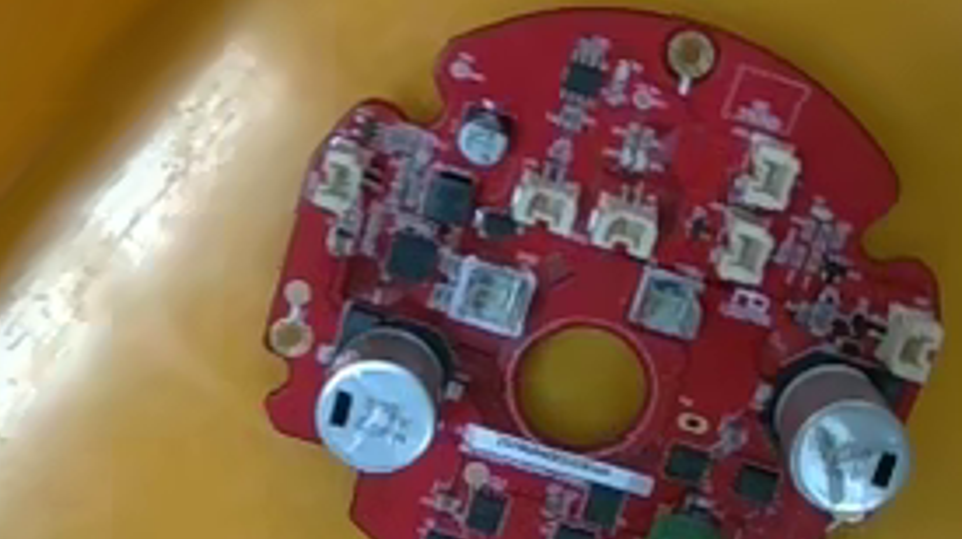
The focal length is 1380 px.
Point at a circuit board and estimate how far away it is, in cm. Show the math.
Location: (722, 218)
Opposite edges: (293, 231), (910, 402)
Span in the image = sqrt((910 - 293)^2 + (402 - 231)^2) = 640 px
True span ≈ 9.0 cm
Depth = focal length * true span / span in the image = 1380 * 9.0 / 640 = 19.4 cm
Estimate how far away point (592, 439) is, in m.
0.20
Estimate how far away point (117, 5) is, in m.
0.19
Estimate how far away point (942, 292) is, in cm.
20.4
